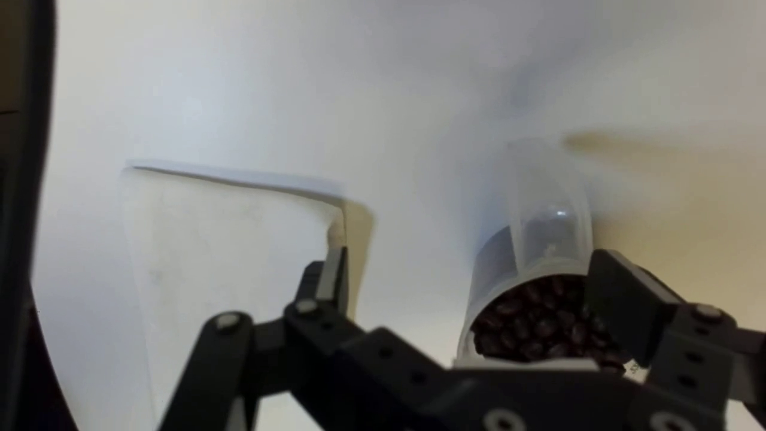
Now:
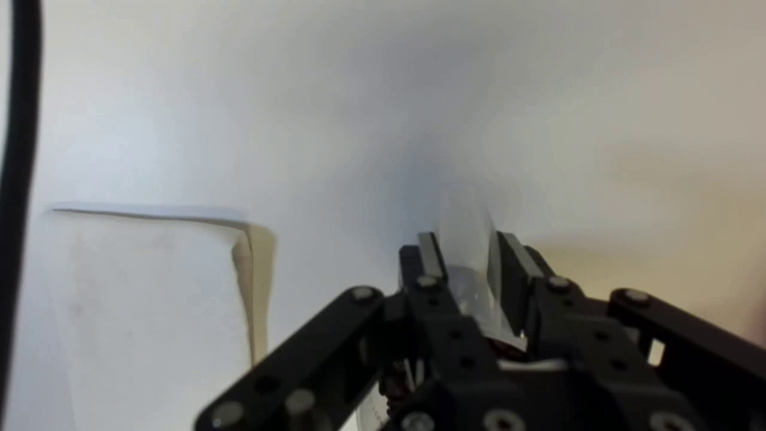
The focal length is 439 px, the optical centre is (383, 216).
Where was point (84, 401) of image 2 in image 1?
[161, 367]
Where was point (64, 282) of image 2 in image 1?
[145, 246]
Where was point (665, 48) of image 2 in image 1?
out of view
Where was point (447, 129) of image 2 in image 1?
[606, 99]
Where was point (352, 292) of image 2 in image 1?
on the gripper
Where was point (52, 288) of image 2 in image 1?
[132, 251]
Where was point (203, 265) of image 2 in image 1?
[292, 242]
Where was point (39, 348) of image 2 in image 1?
[118, 309]
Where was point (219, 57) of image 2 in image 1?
out of view
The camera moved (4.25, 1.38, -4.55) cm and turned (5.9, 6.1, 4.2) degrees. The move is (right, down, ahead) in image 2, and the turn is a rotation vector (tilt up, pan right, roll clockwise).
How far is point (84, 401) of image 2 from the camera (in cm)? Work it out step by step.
Match in image 1: (161, 367)
Lens distortion: small
With the camera's turn undone = (161, 367) rotated by (-5.9, -6.1, -4.2) degrees = (102, 451)
Disparity in y = 451 - 401 = 50 px
Pixels from centre = 451 - 216 = 235 px
Depth = (focal length * move down - pixels from centre * move ahead) / disparity = (439 * 1.38 - 235 * (-4.55)) / 50 = (605.82 - (-1069.25)) / 50 = 1675.07 / 50 = 33.5 cm
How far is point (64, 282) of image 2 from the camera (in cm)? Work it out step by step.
Match in image 1: (145, 246)
Lens distortion: small
With the camera's turn undone = (145, 246) rotated by (-5.9, -6.1, -4.2) degrees = (81, 316)
Disparity in y = 316 - 282 = 34 px
Pixels from centre = 316 - 216 = 100 px
Depth = (focal length * move down - pixels from centre * move ahead) / disparity = (439 * 1.38 - 100 * (-4.55)) / 34 = (605.82 - (-455)) / 34 = 1060.82 / 34 = 31.2 cm
